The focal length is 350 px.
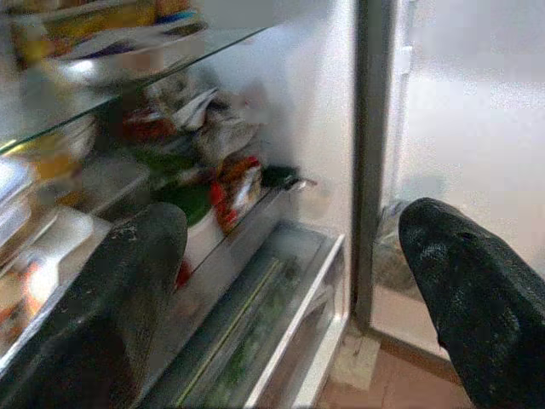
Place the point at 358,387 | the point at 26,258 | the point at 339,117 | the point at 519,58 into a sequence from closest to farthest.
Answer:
the point at 26,258, the point at 519,58, the point at 339,117, the point at 358,387

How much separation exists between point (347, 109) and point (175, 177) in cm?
27.1

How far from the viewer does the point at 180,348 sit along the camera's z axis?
1.659 feet

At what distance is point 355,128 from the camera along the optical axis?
0.54m

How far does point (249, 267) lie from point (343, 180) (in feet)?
0.76

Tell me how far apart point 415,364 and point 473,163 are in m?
0.59

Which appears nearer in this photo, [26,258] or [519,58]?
[26,258]

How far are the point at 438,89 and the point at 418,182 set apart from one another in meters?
0.14

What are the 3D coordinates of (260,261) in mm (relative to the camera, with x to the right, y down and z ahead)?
(-28, 108, 652)

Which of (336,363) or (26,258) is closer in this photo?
(26,258)

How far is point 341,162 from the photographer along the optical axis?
58.5 centimetres

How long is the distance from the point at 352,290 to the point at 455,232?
74.6 cm

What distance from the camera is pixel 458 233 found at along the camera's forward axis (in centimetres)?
7.6

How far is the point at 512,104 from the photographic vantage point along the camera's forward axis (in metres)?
0.41

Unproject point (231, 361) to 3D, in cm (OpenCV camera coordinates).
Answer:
(-6.4, 23.1, 50.7)

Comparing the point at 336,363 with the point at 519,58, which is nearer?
the point at 519,58

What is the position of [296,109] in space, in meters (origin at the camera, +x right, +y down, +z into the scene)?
(0.035, -0.151, 0.560)

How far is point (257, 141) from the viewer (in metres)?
0.57

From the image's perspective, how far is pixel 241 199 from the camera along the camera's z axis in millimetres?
545

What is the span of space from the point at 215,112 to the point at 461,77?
0.33 meters

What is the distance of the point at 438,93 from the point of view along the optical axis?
44.5 centimetres

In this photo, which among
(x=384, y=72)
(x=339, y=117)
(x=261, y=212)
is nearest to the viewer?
(x=384, y=72)

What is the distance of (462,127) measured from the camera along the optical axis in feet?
1.49
